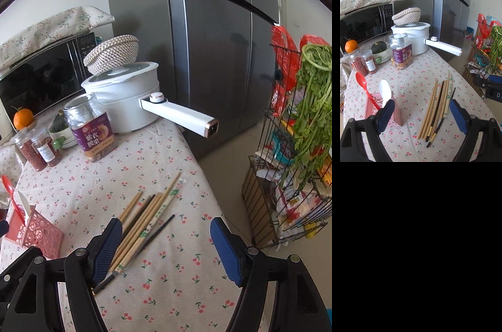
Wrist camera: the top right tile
Between the nut jar at pixel 401,54 and the red spoon at pixel 361,82, the more distant from the lens is the nut jar.
From the camera's viewpoint, the farther of the long handle at pixel 444,47 and the white spoon at pixel 385,91 is the long handle.
Taking the pink basket at pixel 373,108 as the reference, the surface at 370,29 is farther away by 206 millimetres.
The surface at 353,68 has a depth from the camera of 377 millimetres.
When the surface at 382,24 and the surface at 397,93 are compared by distance to the camera, the closer is the surface at 397,93.
Along the camera's viewing axis, the surface at 367,87 is 307 millimetres out.
By my estimate, the surface at 424,131 is 201 millimetres from the camera.
From the white spoon at pixel 385,91 to the red spoon at pixel 361,82 it is 73 millimetres.
